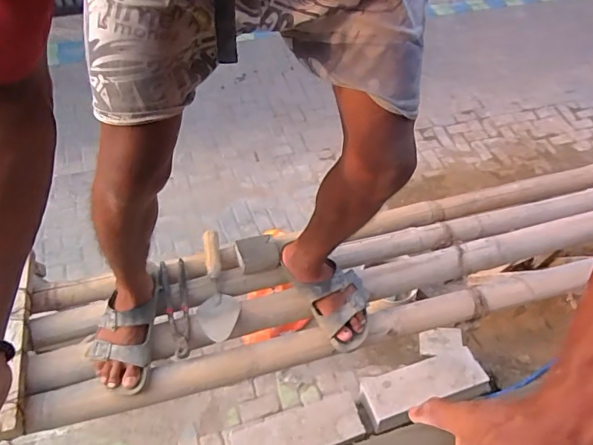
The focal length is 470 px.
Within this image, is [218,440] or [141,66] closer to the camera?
[141,66]

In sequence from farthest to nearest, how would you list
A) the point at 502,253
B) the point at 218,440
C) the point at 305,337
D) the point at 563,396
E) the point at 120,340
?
the point at 218,440 → the point at 502,253 → the point at 305,337 → the point at 120,340 → the point at 563,396

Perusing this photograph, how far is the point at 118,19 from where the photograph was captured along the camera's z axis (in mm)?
492

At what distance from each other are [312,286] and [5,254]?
0.621 metres

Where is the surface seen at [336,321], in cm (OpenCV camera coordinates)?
(7.9, 19.3, 92.3)

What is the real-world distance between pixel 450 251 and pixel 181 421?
1.626 meters

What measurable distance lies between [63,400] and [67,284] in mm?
228

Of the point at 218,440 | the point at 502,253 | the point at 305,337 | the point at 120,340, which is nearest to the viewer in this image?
the point at 120,340

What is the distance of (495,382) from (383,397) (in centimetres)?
50.6

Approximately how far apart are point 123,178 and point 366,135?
0.306 m

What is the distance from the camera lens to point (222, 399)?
2188 mm

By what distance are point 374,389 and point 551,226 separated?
127.7 cm

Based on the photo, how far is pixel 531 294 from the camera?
1.010 m

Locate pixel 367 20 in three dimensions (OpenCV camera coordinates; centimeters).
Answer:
(8.0, -22.7, 53.2)

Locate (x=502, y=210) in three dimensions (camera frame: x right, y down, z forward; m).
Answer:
(0.484, -0.027, 1.116)

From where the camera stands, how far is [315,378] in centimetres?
225.5

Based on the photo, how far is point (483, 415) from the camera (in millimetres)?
345

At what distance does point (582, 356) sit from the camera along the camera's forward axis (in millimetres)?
302

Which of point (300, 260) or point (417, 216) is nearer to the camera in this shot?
point (300, 260)

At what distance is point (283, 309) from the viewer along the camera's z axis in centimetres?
95.5

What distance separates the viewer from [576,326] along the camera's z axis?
0.314 metres

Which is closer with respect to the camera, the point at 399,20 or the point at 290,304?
the point at 399,20

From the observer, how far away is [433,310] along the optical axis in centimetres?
99.3
